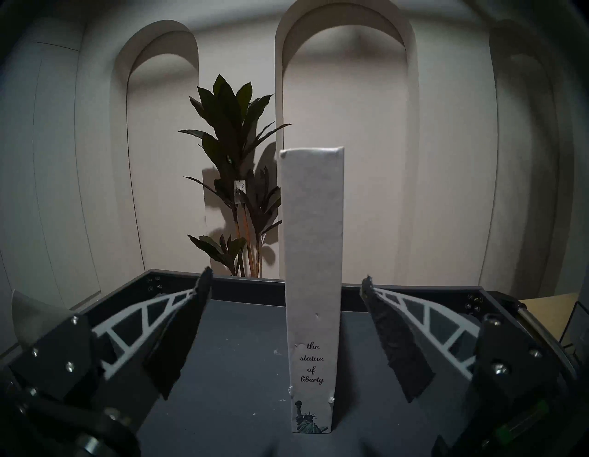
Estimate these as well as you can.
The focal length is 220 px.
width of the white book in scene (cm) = 3.9
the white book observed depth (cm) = 15.5
